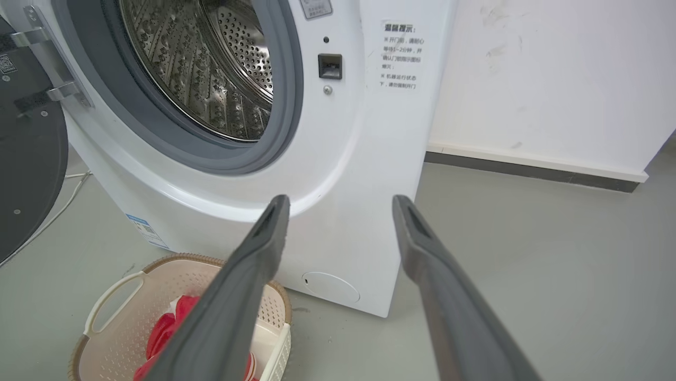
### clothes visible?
yes

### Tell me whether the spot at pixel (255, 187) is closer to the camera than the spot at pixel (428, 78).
no

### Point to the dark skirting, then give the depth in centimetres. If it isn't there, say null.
(528, 169), 82.9 cm

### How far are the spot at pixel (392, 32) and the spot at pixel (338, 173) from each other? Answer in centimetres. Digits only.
15.4

